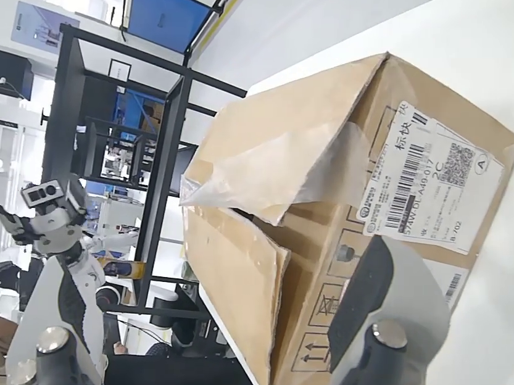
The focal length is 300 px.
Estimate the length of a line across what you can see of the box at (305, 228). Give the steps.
Actual size ≈ 30.5 cm
Endpoints: (207, 292), (485, 113)
Size in the image = √((485 - 207)² + (292 - 113)²) = 331 px
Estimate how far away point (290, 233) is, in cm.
22.8
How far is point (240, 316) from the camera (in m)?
0.267
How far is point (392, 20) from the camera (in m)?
0.371
